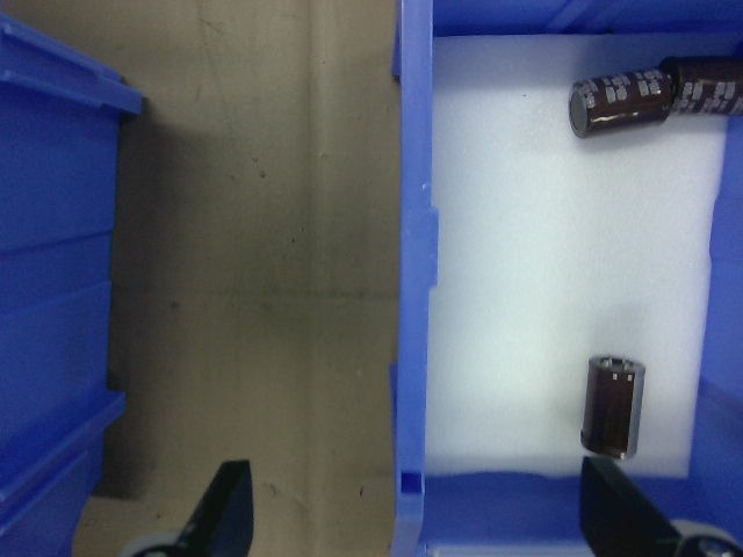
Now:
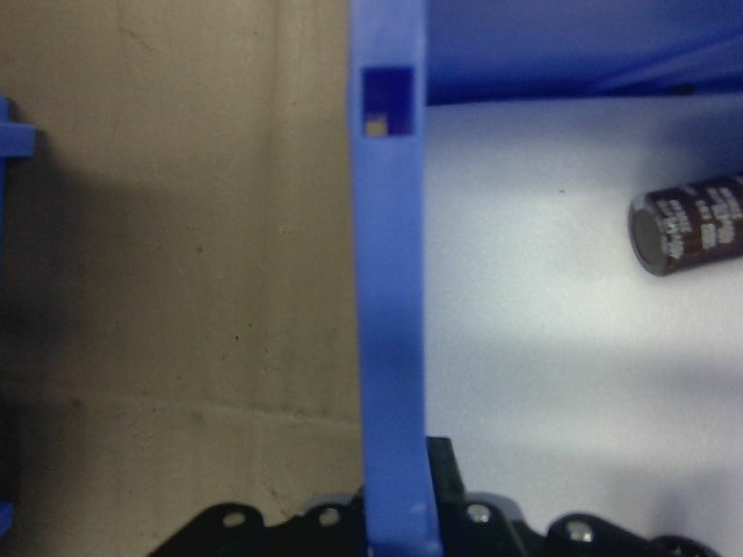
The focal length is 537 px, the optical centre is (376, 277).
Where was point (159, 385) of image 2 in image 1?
[236, 284]
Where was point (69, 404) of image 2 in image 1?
[167, 306]
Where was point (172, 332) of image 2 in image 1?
[244, 241]
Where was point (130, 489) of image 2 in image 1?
[216, 372]
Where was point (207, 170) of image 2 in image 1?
[265, 115]
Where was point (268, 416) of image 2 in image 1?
[320, 300]
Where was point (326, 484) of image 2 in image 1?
[368, 352]
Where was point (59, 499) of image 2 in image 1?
[161, 387]
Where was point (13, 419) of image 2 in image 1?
[124, 323]
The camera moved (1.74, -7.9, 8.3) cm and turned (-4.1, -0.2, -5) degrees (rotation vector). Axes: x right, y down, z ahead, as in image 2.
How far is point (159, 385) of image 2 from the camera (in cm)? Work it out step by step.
Match in image 1: (236, 284)
Lens distortion: small
Corrected for the turn = (236, 284) rotated by (4.1, 0.2, 5) degrees = (239, 233)
Parallax in y = 233 - 385 = -152 px
Pixels from centre = 233 - 277 = -44 px
Depth = (focal length * move down - pixels from centre * move ahead) / parallax = (537 * (-7.9) - (-44) * 8.3) / (-152) = (-4242.3 - (-365.2)) / (-152) = -3877.1 / (-152) = 25.5 cm
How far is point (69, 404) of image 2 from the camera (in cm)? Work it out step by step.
Match in image 1: (167, 306)
Lens distortion: small
Corrected for the turn = (167, 306) rotated by (4.1, 0.2, 5) degrees = (169, 249)
Parallax in y = 249 - 404 = -155 px
Pixels from centre = 249 - 277 = -28 px
Depth = (focal length * move down - pixels from centre * move ahead) / parallax = (537 * (-7.9) - (-28) * 8.3) / (-155) = (-4242.3 - (-232.4)) / (-155) = -4009.9 / (-155) = 25.9 cm
